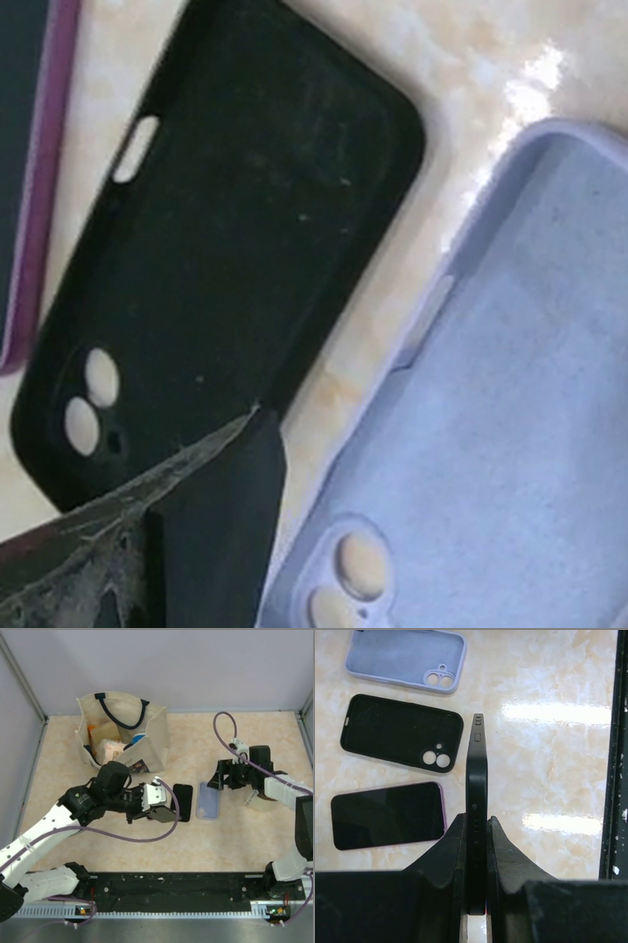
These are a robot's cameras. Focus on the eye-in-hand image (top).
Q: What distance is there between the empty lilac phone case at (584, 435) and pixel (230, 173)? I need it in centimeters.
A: 11.2 centimeters
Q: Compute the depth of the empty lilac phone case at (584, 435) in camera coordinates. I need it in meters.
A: The camera is 0.201 meters from the empty lilac phone case at (584, 435).
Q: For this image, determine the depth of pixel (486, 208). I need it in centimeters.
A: 20.8 centimeters.
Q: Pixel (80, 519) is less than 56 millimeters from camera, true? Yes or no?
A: No.
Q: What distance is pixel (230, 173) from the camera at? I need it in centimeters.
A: Close to 26.0 centimeters.
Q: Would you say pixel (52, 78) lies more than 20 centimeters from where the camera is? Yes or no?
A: Yes.
